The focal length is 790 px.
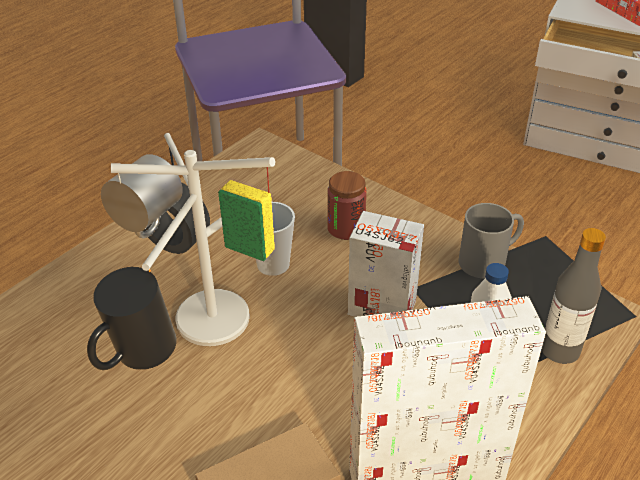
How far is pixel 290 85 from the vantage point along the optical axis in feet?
7.55

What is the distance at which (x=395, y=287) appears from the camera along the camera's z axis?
119.8cm

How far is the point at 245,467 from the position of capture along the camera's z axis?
103.5 cm

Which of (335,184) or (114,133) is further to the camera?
(114,133)

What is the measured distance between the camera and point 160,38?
3499 millimetres

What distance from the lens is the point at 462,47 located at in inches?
134.72

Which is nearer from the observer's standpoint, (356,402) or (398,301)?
(356,402)

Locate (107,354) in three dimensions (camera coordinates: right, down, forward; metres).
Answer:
(-0.325, 0.175, 1.217)

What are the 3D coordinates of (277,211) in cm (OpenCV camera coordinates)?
(-6.5, -4.4, 121.9)

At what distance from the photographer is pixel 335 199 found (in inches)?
53.29

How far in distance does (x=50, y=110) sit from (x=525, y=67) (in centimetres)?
191.5

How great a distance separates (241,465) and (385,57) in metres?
2.58

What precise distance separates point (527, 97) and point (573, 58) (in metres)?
0.69

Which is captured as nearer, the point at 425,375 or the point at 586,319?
the point at 425,375

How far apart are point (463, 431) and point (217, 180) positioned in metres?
0.78

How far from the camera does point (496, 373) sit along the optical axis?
2.906ft

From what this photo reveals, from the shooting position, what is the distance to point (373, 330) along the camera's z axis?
852 millimetres

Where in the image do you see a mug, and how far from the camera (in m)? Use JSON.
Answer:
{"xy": [486, 243], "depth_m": 1.284}
